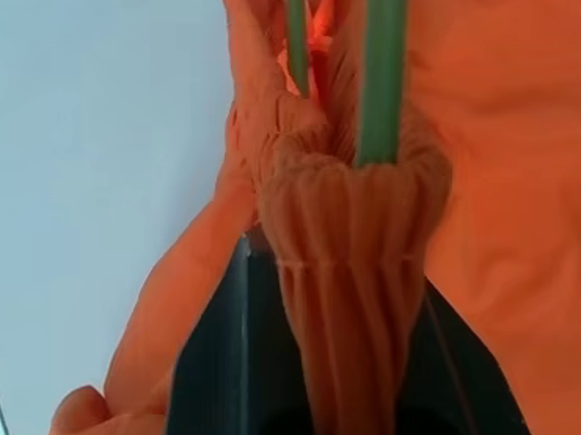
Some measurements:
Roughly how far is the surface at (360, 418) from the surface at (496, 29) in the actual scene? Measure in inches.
7.2 inches
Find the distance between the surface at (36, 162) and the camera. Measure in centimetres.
27.4 centimetres
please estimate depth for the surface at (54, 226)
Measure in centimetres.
26.9 centimetres
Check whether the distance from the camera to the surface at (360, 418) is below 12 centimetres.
yep
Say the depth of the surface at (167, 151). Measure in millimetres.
259 millimetres
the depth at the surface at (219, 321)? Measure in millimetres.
67 millimetres
